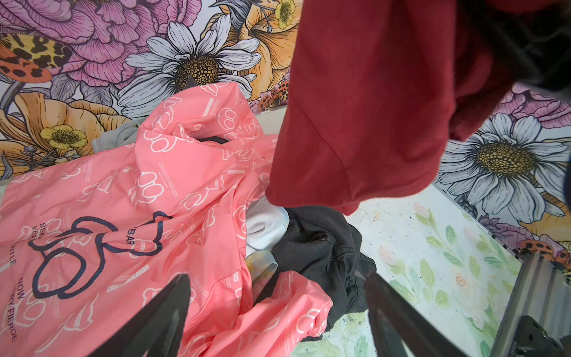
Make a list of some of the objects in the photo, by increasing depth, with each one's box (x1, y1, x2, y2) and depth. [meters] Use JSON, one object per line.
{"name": "pink plastic bag", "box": [0, 83, 332, 356], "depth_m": 0.233}
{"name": "black garment", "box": [256, 206, 376, 331], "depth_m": 0.319}
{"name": "gray cloth", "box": [92, 118, 146, 153], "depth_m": 0.396}

